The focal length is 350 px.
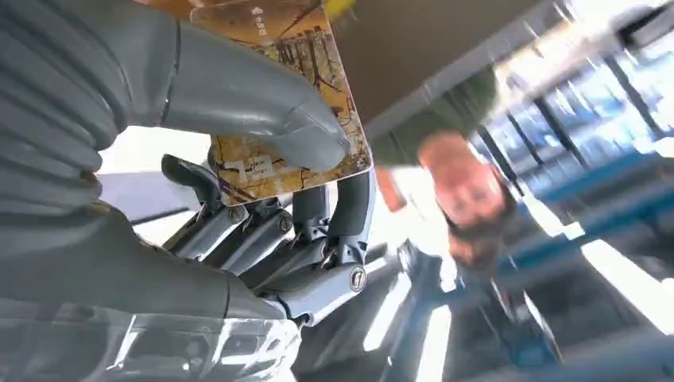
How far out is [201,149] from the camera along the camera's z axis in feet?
2.631

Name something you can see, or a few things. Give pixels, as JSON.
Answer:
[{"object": "card", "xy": [340, 94]}]
